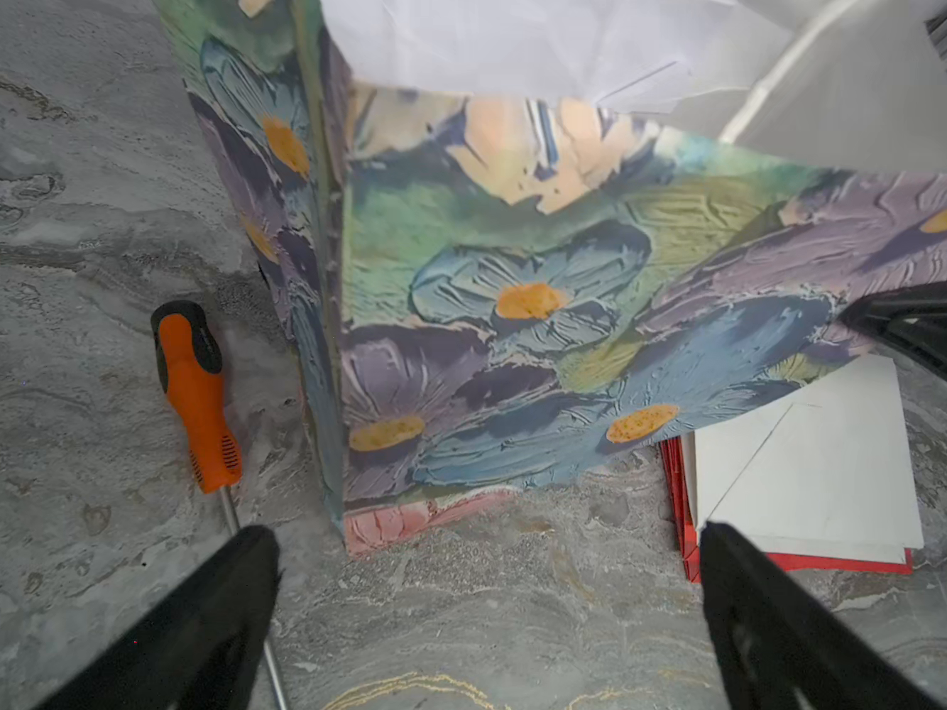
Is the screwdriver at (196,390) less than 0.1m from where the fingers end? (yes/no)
No.
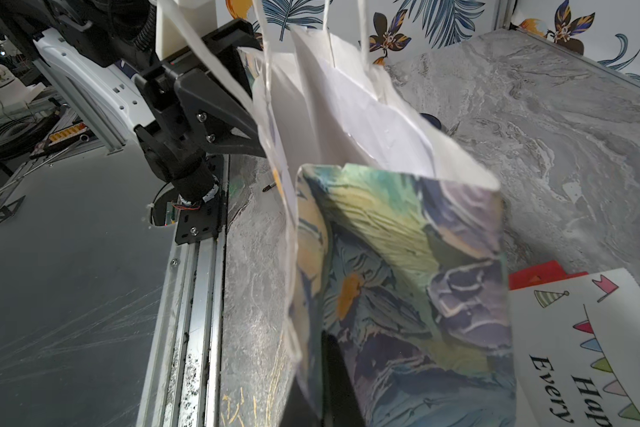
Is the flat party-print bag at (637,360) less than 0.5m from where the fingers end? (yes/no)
Yes.
